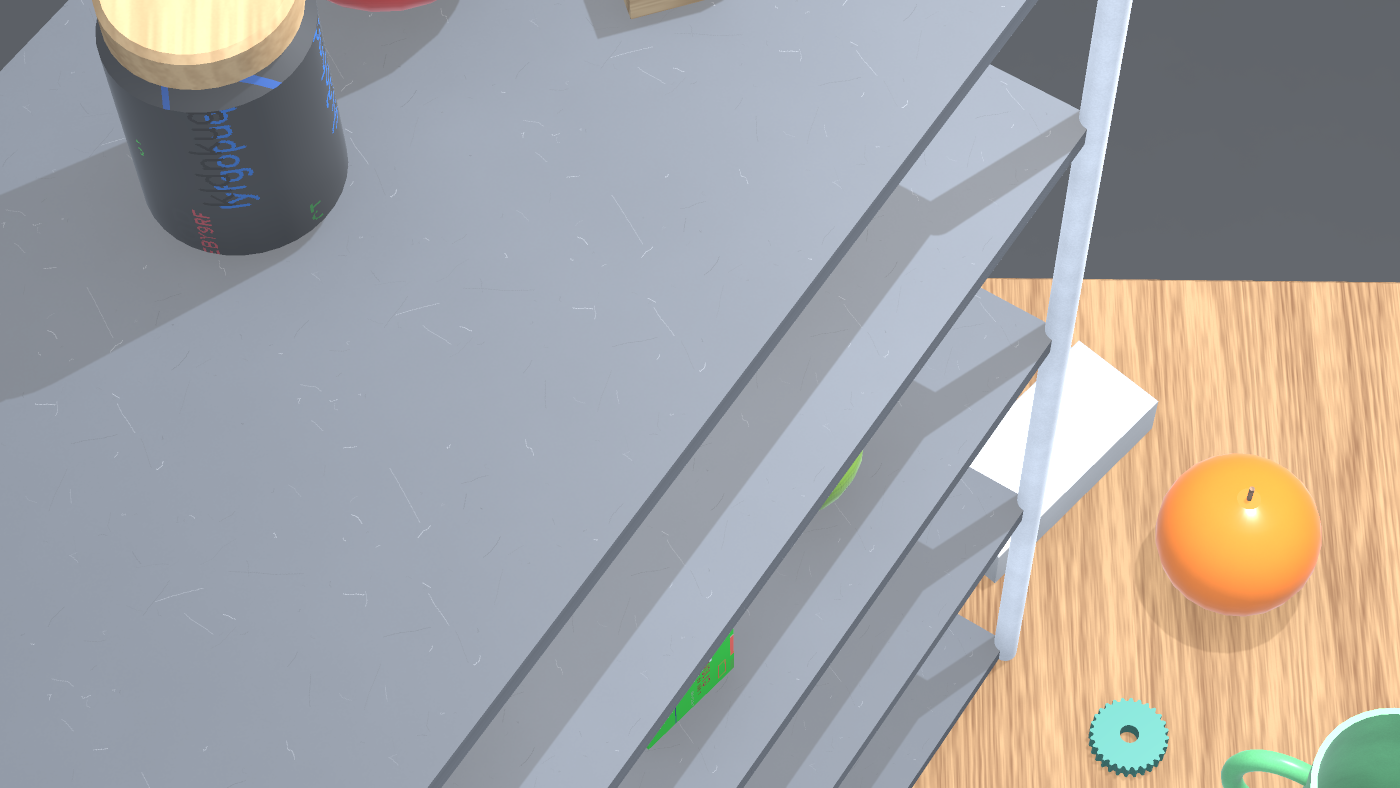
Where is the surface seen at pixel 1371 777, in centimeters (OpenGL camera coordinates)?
(31.5, -18.0, -138.5)

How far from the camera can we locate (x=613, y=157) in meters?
0.875

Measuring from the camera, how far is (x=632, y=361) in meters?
0.839

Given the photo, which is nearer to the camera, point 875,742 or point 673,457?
point 673,457

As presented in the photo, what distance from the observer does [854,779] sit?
1.397 meters

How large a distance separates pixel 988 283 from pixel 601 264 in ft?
2.345

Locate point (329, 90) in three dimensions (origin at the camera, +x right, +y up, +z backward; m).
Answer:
(-0.104, 0.085, -0.830)

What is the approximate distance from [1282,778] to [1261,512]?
12.8cm

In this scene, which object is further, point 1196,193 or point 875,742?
point 1196,193

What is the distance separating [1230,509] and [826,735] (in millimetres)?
261

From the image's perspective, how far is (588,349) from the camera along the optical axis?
0.841m

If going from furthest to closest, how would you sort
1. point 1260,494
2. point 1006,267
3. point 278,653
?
point 1006,267, point 1260,494, point 278,653

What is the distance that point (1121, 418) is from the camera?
147.2cm

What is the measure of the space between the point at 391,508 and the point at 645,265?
0.105 meters

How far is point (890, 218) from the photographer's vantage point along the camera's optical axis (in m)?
1.036

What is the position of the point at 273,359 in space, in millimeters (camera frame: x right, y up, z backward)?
(-122, 10, -841)

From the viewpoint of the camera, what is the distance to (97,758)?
2.559 feet

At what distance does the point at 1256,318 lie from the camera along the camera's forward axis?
60.38 inches

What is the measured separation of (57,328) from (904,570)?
0.530 metres

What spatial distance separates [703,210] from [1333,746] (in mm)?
585

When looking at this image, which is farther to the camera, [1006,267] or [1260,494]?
[1006,267]

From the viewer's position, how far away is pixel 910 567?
129.1 cm

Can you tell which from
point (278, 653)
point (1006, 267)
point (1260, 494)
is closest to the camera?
point (278, 653)
